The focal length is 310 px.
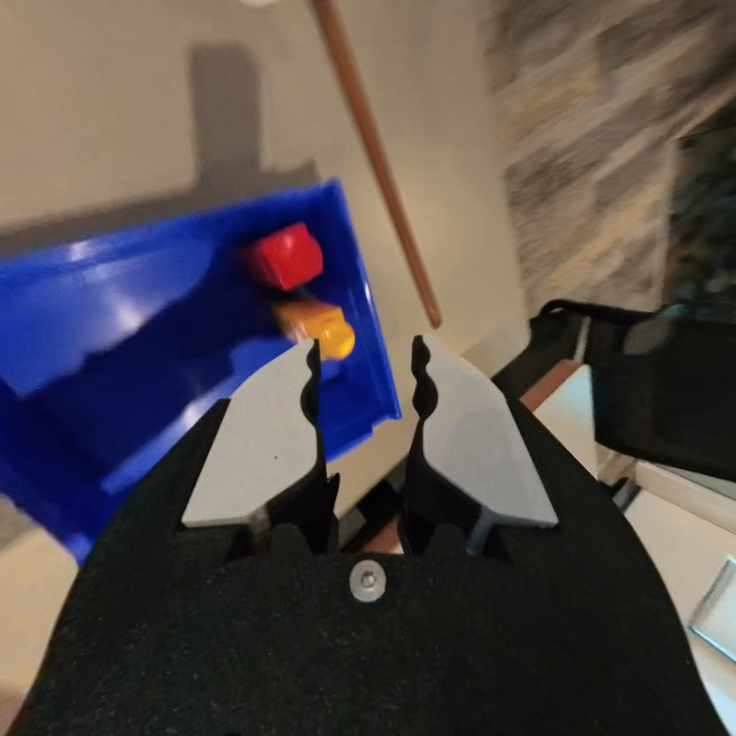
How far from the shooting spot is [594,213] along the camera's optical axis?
5.235 ft

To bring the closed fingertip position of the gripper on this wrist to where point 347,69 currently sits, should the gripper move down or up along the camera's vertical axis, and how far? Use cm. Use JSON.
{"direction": "up", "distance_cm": 26.4}

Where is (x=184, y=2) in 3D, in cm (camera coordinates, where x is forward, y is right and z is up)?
(22.3, -13.2, 26.5)

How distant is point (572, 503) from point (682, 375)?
3.843 feet

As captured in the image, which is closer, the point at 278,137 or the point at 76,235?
the point at 76,235

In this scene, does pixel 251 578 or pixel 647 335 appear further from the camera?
pixel 647 335

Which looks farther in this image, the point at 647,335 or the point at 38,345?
the point at 647,335

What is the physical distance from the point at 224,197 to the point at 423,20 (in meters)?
0.26

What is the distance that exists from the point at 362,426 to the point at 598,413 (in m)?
1.09

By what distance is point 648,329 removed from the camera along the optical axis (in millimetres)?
690

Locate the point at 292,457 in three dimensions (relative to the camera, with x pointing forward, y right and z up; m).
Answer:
(0.073, -0.018, -0.021)

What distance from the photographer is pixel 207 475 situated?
69 mm

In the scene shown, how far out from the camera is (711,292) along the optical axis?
2305mm

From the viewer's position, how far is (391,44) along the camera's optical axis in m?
0.30

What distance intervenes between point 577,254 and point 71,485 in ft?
6.72

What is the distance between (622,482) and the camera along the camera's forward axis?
8.130 feet

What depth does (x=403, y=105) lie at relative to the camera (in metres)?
0.32

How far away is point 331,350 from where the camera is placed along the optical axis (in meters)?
0.22

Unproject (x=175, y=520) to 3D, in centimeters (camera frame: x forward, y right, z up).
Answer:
(6.1, -3.8, -3.0)

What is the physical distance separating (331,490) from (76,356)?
305mm

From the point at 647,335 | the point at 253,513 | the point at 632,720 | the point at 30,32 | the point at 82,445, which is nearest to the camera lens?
the point at 632,720

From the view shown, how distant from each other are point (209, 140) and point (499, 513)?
33.0 centimetres

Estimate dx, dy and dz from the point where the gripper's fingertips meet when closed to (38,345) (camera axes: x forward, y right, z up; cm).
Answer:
(9.8, -25.6, 0.6)

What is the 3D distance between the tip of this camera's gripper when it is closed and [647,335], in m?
0.84

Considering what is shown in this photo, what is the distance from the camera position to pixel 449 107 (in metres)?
0.34

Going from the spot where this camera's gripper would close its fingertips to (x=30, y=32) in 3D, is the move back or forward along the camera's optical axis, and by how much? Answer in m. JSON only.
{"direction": "forward", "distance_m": 0.054}

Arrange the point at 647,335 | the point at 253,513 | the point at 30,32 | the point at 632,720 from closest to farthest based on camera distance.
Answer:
1. the point at 632,720
2. the point at 253,513
3. the point at 30,32
4. the point at 647,335
